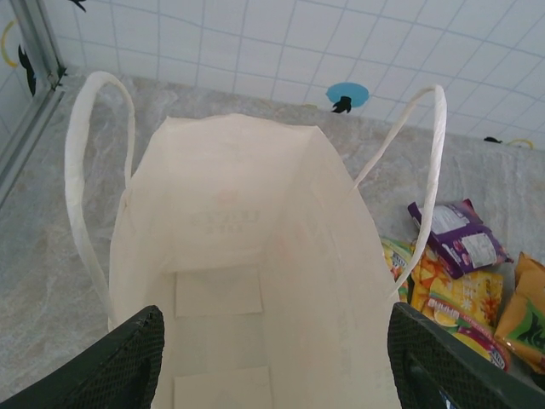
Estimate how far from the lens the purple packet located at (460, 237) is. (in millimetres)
529
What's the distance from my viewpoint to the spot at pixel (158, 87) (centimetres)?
62.2
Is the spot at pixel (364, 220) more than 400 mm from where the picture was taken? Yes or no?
no
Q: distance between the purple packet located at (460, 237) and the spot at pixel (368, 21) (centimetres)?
39.1
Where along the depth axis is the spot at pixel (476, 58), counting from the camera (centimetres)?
62.0
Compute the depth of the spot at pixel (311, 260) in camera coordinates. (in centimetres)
29.8
